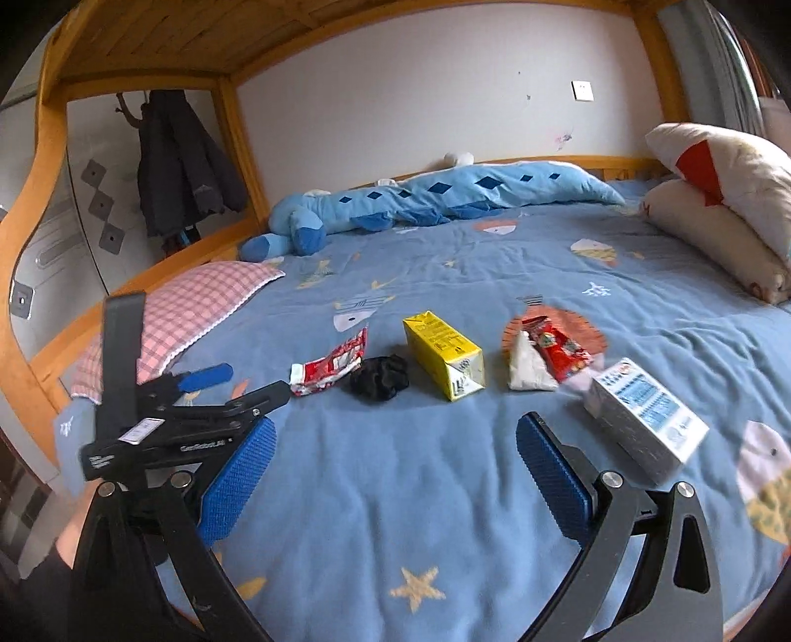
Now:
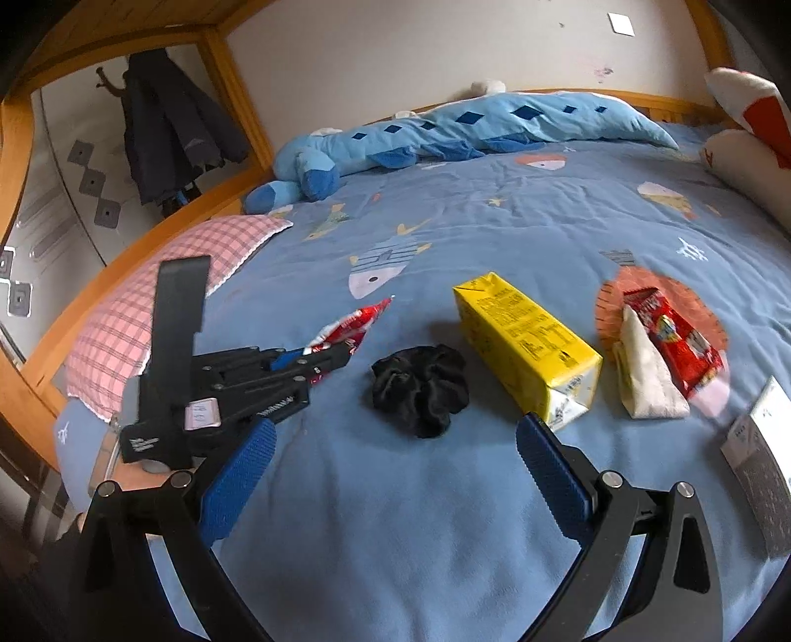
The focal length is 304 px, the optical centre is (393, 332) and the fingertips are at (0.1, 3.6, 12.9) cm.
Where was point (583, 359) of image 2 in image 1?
[469, 350]
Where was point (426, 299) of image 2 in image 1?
[388, 331]
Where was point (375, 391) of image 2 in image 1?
[352, 377]
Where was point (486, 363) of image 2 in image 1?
[419, 362]
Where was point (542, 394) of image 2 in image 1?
[445, 370]
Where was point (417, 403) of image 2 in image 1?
[376, 380]
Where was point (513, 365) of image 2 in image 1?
[431, 357]
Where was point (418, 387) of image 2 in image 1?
[376, 372]
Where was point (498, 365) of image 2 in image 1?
[425, 361]
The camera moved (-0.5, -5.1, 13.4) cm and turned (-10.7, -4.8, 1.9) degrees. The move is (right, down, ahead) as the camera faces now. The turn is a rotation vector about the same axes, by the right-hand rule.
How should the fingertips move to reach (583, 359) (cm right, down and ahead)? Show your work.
Match in image 1: (469, 350)
Lens distortion: too large to triangulate
Depth by eye ≈ 13.4 cm
Right of the camera ≈ 9.8 cm
Down from the camera ≈ 1.4 cm
From the fingertips = (right, down, depth) - fingertips = (9.8, 1.4, 13.4) - (0.1, 3.6, 12.9) = (9.7, -2.2, 0.5) cm
Would the fingertips close on that exact spot? no
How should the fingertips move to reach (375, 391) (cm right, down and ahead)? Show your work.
Match in image 1: (352, 377)
Lens distortion: small
With the camera's turn undone = (352, 377) rotated by (10.7, 4.8, -1.9) degrees = (379, 321)
Parallax in y = 321 - 391 = -70 px
Pixels from centre = 321 - 332 = -11 px
Depth = (focal length · move down - pixels from centre · move ahead) / parallax = (304 · (-5.1) - (-11) · 13.4) / (-70) = (-1550.4 - (-147.4)) / (-70) = -1403 / (-70) = 20.0 cm
Right of the camera = (x - centre x) · depth / focal length = (375 - 393) · 20.0 / 304 = -1.2 cm
Down from the camera = (y - centre y) · depth / focal length = (391 - 332) · 20.0 / 304 = 3.9 cm
From the fingertips = (right, down, depth) - fingertips = (-1.2, 3.9, 20.0) - (0.1, 3.6, 12.9) = (-1.3, 0.3, 7.1) cm
Would the fingertips close on that exact spot? no
